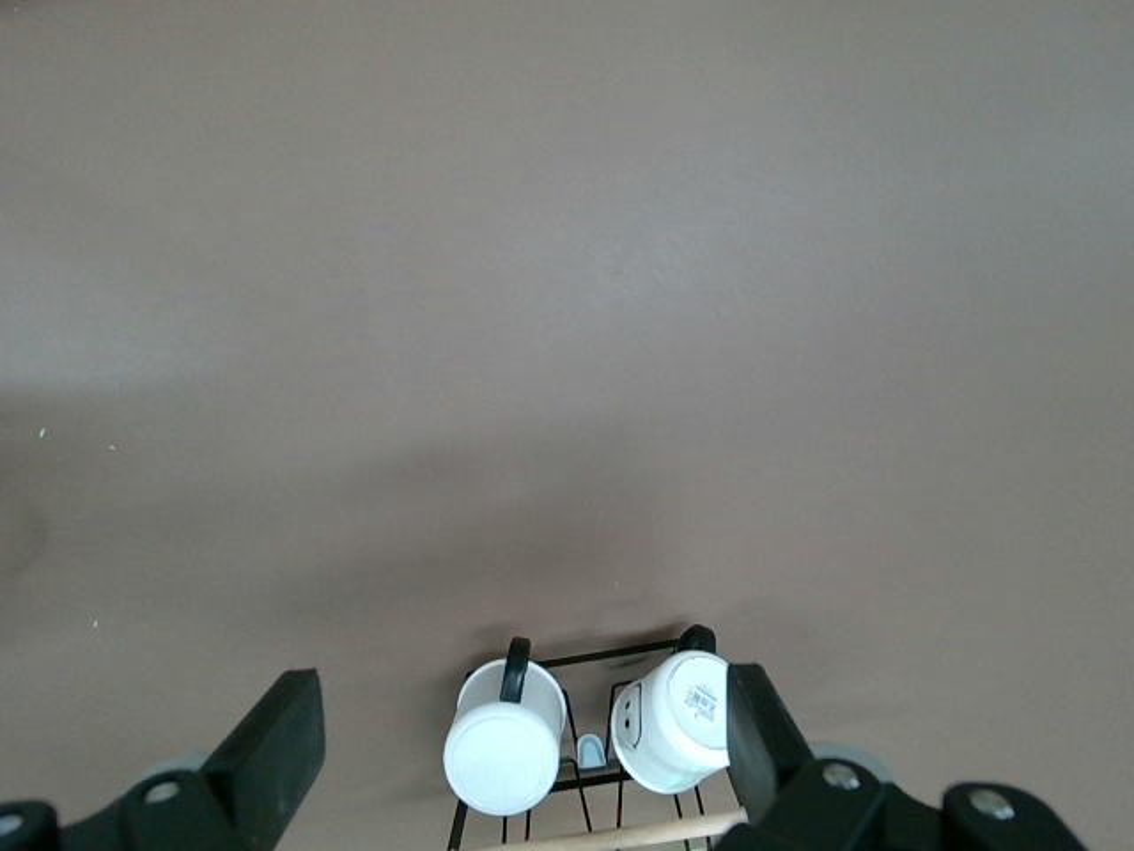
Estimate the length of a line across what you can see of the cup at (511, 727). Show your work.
True size ≈ 8.4 cm
Opposite edges: (454, 719), (561, 734)
Size in the image = √((561 - 454)² + (734 - 719)²) = 108 px
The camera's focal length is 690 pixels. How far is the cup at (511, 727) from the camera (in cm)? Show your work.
Depth = focal length × true size / size in the image = 690 × 8.4 / 108 = 53.7 cm
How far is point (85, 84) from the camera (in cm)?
58.0
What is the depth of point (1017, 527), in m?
0.645
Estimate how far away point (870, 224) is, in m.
0.603
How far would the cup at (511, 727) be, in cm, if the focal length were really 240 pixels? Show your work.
Depth = focal length × true size / size in the image = 240 × 8.4 / 108 = 18.7 cm
